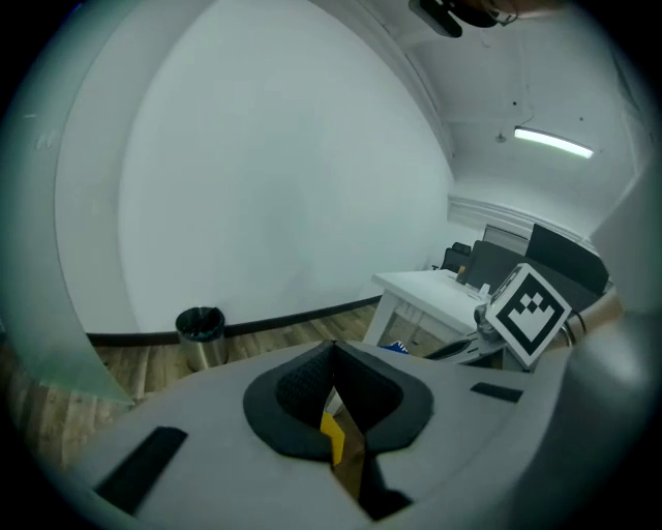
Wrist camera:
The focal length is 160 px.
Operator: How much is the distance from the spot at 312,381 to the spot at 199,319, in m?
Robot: Straight line: 0.936 metres.
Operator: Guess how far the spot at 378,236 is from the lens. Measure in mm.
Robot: Close to 1506 millimetres.
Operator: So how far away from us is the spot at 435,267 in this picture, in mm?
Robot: It's roughly 2374 millimetres from the lens.
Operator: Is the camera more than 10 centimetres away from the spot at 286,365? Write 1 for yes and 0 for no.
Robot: 0
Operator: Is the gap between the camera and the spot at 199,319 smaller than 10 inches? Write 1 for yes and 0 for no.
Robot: 0
